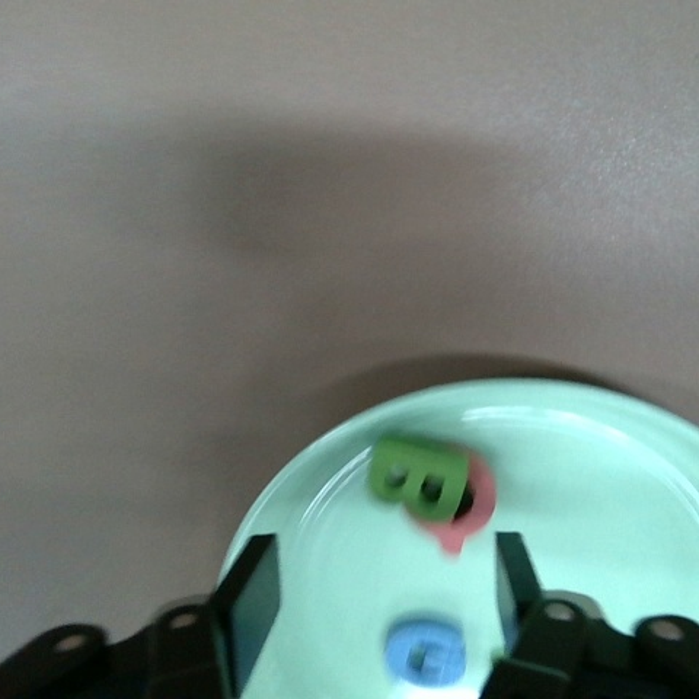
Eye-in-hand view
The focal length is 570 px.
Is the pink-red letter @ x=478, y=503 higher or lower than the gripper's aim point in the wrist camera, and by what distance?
Up: 0.5 cm.

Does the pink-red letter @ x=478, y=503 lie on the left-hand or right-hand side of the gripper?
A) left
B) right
B)

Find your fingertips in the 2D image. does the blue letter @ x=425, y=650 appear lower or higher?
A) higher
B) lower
B)

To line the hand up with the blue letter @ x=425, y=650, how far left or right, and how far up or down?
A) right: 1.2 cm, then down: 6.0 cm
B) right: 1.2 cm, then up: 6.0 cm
A)

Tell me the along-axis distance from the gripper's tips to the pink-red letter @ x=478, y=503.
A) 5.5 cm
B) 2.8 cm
B)

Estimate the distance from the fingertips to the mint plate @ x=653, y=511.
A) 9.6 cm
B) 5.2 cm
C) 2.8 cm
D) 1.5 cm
A)

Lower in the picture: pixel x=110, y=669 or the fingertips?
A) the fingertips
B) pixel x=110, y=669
B)

